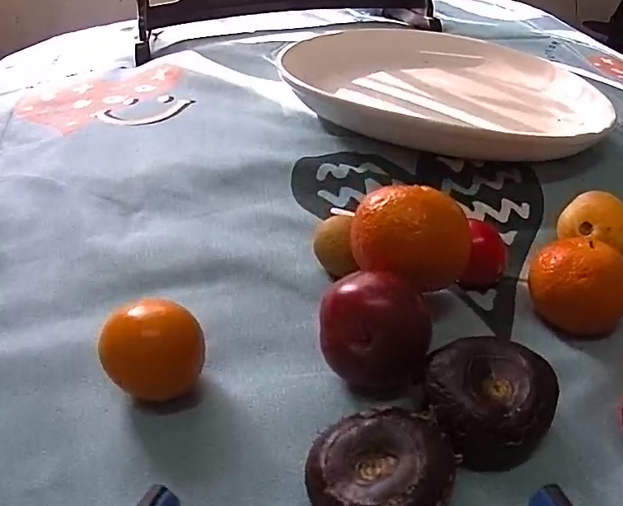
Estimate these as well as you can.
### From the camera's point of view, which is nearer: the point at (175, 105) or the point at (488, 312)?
The point at (488, 312).

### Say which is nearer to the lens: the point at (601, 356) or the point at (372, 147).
The point at (601, 356).

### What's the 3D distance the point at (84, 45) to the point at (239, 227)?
About 21.2 in.

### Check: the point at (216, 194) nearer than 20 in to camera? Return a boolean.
True

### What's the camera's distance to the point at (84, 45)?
About 24.1 in.

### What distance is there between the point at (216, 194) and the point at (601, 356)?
About 8.1 in.

